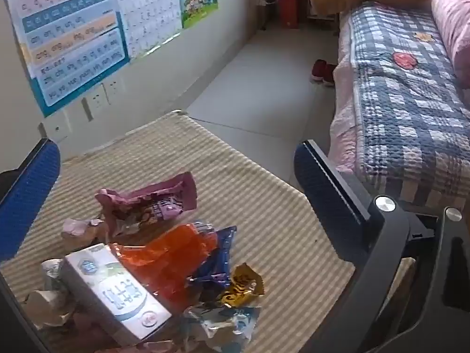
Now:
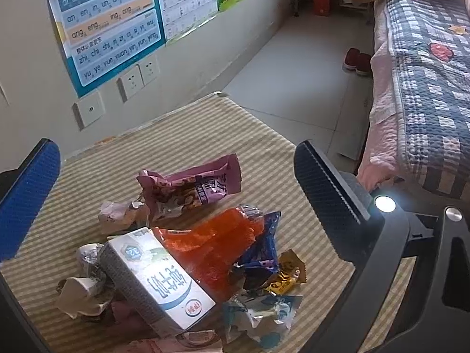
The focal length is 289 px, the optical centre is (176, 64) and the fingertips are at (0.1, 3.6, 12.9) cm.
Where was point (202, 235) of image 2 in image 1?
[156, 251]
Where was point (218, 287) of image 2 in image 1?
[175, 299]
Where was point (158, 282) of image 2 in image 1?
[113, 295]
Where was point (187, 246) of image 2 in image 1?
[142, 261]
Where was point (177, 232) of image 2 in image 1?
[132, 248]
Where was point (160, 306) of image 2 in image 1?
[116, 317]
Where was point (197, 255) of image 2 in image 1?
[153, 269]
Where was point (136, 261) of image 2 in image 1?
[92, 275]
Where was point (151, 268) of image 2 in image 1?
[107, 282]
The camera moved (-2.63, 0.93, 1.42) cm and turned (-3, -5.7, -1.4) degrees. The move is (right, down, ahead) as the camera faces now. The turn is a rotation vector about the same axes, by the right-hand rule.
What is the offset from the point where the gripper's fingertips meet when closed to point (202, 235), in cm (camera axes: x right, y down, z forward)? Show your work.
Match in image 1: (156, 251)
Lens distortion: too large to triangulate
Depth ~ 26.2 cm
Right of the camera ~ 2.7 cm
Down from the camera ~ 17.8 cm
From the fingertips = (right, down, depth) - fingertips = (2.7, 17.8, 26.2) - (0.1, 3.6, 12.9) = (2.6, 14.2, 13.3) cm
Between the fingers? no
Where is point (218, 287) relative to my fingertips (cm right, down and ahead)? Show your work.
Match in image 1: (175, 299)
Lens distortion: too large to triangulate
Depth ~ 23.9 cm
Right of the camera ~ 4.5 cm
Down from the camera ~ 23.8 cm
From the fingertips = (right, down, depth) - fingertips = (4.5, 23.8, 23.9) - (0.1, 3.6, 12.9) = (4.4, 20.2, 11.0) cm
Between the fingers? no
